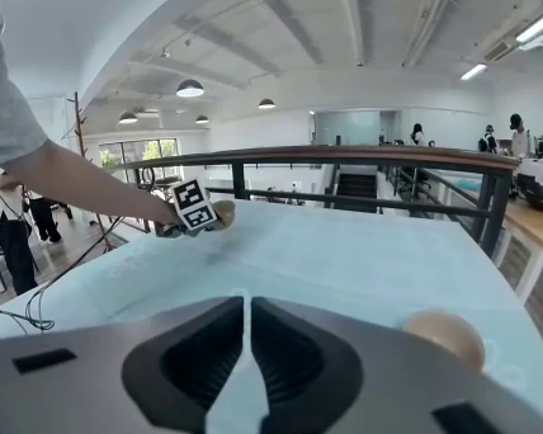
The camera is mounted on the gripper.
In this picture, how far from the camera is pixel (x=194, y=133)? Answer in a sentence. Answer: Its depth is about 567 centimetres.
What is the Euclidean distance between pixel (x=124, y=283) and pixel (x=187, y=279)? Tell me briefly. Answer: Estimated: 15 centimetres.
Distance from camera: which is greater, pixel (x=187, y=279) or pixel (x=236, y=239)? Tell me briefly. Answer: Pixel (x=236, y=239), by depth.
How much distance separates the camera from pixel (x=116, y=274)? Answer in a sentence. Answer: It's 38 centimetres away.
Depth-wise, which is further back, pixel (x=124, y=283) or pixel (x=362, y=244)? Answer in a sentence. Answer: Pixel (x=362, y=244) is the farther one.
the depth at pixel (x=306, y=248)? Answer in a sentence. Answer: Pixel (x=306, y=248) sits about 50 centimetres away.
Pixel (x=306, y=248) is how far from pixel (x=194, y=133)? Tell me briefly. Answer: 644 centimetres or so.
